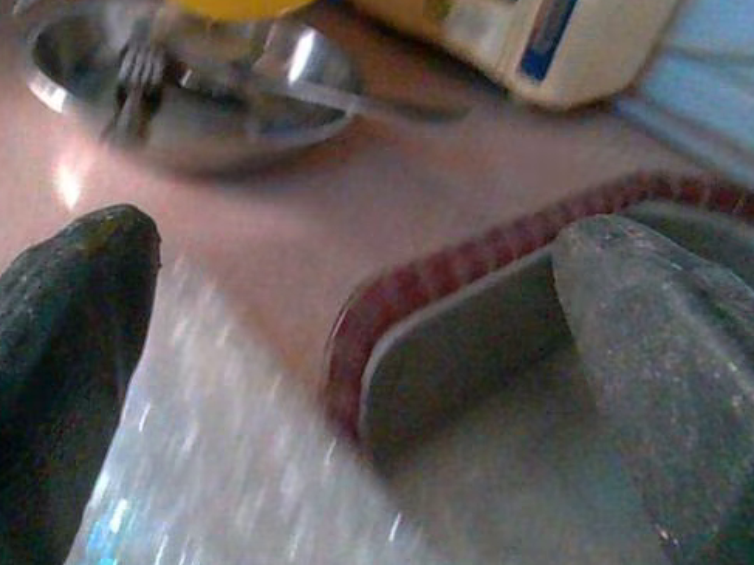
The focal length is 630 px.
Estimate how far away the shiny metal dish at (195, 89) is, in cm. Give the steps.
Physical span: about 14.2 cm
Edges: (28, 62), (349, 115)
Span in pixels = sqrt((349 - 28)^2 + (115 - 62)^2) = 325 px
Distance from the camera = focal length * physical span / span in pixels = 630 * 14.2 / 325 = 27.5 cm
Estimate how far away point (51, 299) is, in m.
0.069
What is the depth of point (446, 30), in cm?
39.3
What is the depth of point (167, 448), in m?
0.135
